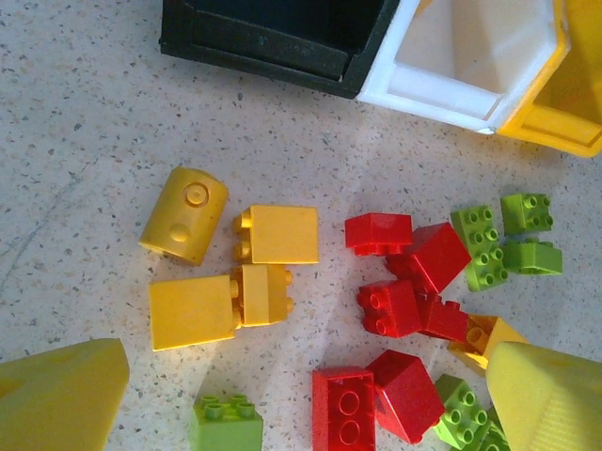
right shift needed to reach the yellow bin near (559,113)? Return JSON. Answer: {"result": true}
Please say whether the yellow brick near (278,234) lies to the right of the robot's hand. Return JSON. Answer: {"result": false}
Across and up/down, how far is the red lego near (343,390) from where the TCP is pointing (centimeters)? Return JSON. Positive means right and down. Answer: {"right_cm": 2, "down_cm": 11}
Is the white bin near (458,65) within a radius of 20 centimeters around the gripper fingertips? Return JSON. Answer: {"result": false}
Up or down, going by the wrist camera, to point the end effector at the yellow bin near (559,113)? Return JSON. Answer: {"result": "up"}
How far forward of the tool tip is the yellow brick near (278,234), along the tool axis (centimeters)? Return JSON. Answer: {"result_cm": 11}
